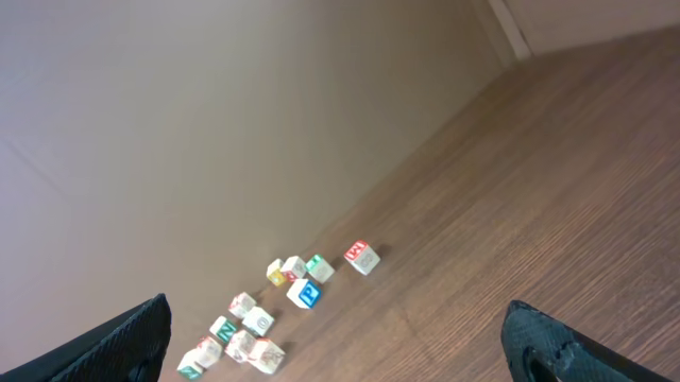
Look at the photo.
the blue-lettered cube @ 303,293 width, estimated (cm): 4
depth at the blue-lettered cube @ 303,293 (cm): 49
